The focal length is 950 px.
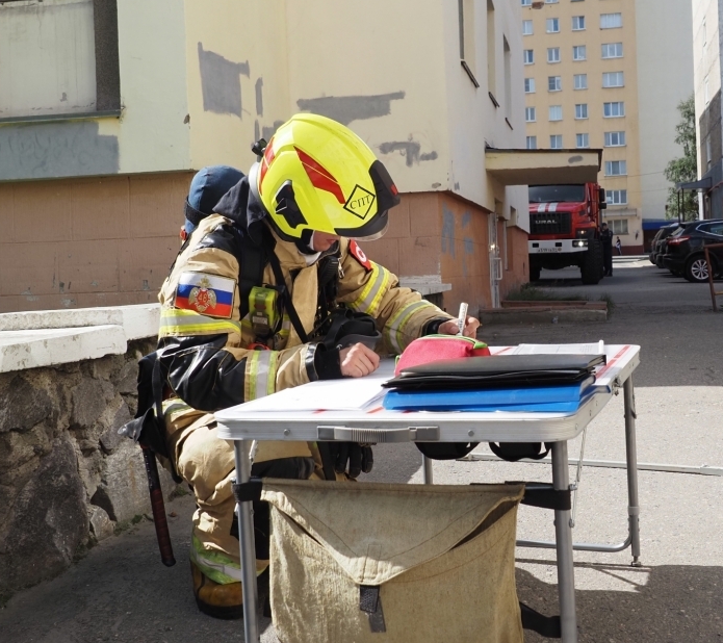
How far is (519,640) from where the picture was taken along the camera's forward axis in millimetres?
2274

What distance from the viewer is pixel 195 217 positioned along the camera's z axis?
352 centimetres

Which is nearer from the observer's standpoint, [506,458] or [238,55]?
[506,458]

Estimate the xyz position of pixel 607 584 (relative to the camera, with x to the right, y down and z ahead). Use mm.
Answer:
(876, 936, 3372)

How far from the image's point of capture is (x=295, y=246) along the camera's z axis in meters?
3.22

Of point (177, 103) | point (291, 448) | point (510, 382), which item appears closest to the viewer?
point (510, 382)

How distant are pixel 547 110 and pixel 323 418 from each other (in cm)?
7226

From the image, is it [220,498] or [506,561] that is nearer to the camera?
[506,561]

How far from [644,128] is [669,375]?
68029 mm

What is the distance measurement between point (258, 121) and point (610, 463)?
500 cm

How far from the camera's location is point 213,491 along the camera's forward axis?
309 centimetres

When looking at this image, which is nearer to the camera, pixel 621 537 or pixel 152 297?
pixel 621 537

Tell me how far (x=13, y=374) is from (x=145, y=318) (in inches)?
44.2

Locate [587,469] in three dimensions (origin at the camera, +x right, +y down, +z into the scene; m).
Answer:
(1.20, 0.79, 5.03)

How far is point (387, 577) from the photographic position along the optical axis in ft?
7.32

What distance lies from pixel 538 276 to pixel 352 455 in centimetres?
2302

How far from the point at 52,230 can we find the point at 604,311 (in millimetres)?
7971

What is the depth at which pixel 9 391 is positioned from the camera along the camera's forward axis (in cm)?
353

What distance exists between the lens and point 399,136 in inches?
377

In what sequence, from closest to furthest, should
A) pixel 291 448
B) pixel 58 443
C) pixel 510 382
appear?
pixel 510 382 < pixel 291 448 < pixel 58 443

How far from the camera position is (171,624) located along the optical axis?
3.22 m

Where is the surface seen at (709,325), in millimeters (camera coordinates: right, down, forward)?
(4606, 48, 12372)

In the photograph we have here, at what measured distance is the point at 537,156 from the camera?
42.5ft
